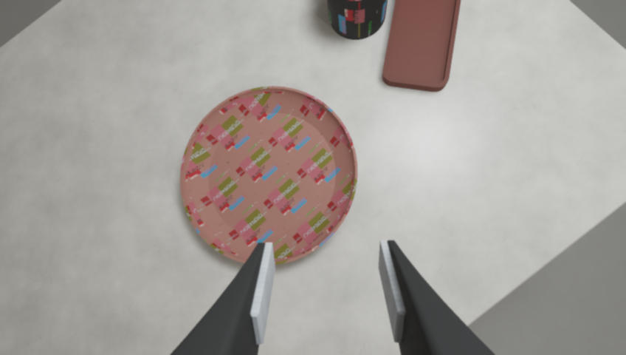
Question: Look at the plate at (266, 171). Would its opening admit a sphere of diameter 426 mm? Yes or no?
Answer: no

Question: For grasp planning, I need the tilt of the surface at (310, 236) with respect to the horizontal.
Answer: 37°

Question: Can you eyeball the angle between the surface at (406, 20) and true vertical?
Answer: 90°

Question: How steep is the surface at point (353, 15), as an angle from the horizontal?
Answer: 90°

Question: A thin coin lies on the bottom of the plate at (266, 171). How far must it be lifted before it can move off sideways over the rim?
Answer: 21 mm

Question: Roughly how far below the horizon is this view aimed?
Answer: 78°

